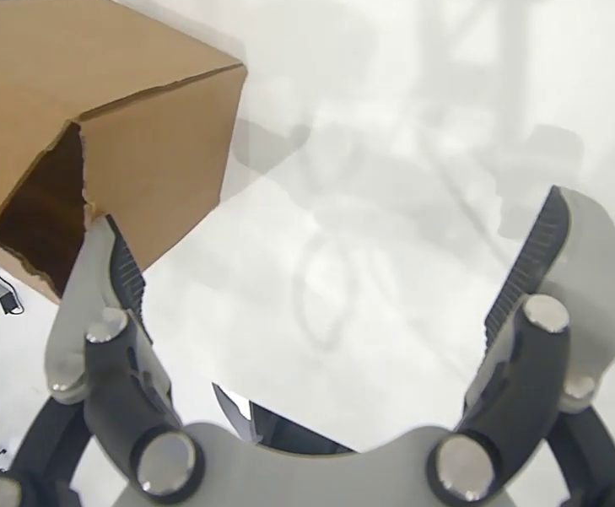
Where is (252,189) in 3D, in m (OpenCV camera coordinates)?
(-0.023, -0.030, 0.185)

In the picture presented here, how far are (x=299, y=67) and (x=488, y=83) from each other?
66 mm

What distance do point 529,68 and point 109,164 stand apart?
0.125 m

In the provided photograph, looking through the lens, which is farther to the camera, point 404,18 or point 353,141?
point 353,141

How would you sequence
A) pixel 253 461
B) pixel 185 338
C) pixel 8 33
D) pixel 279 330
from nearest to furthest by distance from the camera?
pixel 253 461 → pixel 8 33 → pixel 279 330 → pixel 185 338

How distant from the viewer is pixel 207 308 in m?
0.249

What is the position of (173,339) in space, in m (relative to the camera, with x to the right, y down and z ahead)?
(-0.089, 0.058, 0.287)

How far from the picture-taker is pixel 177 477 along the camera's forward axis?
0.059m

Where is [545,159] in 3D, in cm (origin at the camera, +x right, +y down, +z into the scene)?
(7.7, -3.0, 12.5)

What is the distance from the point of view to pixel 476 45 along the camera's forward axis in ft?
0.378

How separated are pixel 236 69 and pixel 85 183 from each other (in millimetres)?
74

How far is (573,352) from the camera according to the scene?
7.9 cm

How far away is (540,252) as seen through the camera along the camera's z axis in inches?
3.52

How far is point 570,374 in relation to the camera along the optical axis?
0.262 feet

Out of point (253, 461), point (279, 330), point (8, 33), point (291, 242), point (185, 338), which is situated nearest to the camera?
point (253, 461)

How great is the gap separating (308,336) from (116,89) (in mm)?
156

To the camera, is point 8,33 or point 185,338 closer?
point 8,33

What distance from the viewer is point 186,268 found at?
239 mm

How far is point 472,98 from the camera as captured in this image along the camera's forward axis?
0.124 metres

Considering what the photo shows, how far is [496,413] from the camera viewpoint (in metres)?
0.070

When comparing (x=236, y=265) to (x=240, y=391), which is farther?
(x=240, y=391)

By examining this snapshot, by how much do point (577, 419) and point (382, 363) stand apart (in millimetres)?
128

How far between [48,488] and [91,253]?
0.168 ft
